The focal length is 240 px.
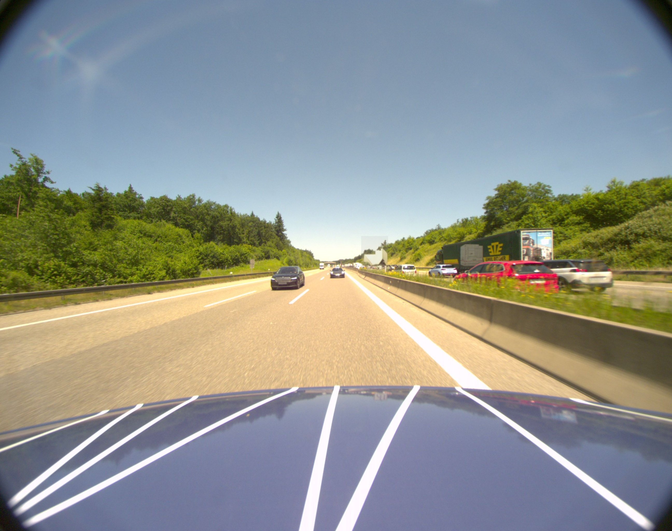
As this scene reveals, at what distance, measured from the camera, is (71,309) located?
35.2 feet

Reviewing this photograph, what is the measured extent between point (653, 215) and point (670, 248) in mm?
4897

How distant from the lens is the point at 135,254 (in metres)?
21.6

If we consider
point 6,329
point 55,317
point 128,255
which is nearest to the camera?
point 6,329

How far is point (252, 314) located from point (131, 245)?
851 inches

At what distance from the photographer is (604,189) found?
28537 millimetres

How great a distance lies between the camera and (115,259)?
1976cm

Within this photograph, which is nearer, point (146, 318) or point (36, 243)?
point (146, 318)

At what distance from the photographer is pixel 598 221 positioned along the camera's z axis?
2799cm

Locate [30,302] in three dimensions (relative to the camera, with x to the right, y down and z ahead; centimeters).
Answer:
(-1390, 154, 1069)

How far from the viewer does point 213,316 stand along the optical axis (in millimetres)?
8356

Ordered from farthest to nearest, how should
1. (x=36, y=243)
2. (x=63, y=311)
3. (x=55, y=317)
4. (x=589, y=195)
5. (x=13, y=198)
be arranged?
(x=13, y=198)
(x=589, y=195)
(x=36, y=243)
(x=63, y=311)
(x=55, y=317)

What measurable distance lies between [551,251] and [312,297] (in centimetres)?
1860

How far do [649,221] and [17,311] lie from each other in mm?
42559

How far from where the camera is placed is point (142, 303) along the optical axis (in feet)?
39.9

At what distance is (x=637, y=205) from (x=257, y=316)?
39.0 m

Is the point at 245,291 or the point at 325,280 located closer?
the point at 245,291

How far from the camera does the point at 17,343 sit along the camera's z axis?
224 inches

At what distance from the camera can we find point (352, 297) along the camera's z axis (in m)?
12.0

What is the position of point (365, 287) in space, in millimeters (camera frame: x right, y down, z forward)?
(2069, 1435, 17088)

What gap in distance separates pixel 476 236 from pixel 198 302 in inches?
2337

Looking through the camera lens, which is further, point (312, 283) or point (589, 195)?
point (589, 195)

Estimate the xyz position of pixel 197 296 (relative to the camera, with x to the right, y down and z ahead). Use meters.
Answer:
(-8.57, 1.73, 14.47)
